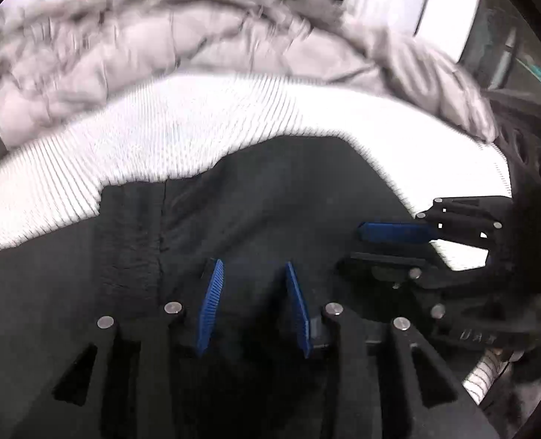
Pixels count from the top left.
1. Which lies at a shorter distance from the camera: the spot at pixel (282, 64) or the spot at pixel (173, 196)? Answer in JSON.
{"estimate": "spot at pixel (173, 196)"}
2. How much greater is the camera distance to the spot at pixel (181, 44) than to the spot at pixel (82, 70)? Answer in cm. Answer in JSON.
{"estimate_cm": 10.1}
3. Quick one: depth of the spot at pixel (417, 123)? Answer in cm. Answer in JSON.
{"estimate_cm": 43.8}
